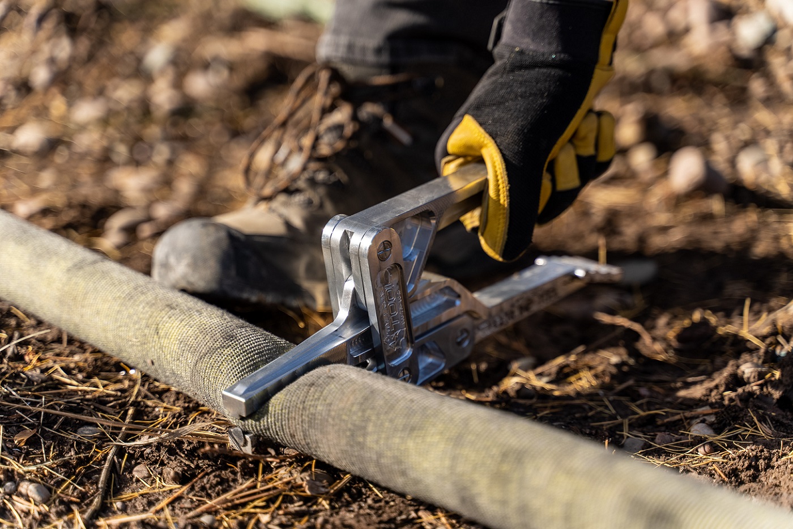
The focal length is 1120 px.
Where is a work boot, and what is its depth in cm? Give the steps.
Pixel: (313, 182)
Endpoints: (192, 292), (458, 68)
Span in pixels = sqrt((458 - 192)^2 + (292 - 68)^2) = 348 px
Physical span ≈ 28.6 cm
Depth = focal length * physical span / span in pixels = 1120 * 28.6 / 348 = 92.0 cm
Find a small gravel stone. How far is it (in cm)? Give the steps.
Pixel: (694, 173)
Endpoints: (669, 160), (727, 190)
Span in pixels = sqrt((727 - 669)^2 + (190 - 160)^2) = 65 px
Physical span ≈ 6.2 cm
Depth = focal length * physical span / span in pixels = 1120 * 6.2 / 65 = 106.8 cm
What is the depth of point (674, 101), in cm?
122.9
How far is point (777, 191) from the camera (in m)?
1.066
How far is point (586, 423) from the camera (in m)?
0.771
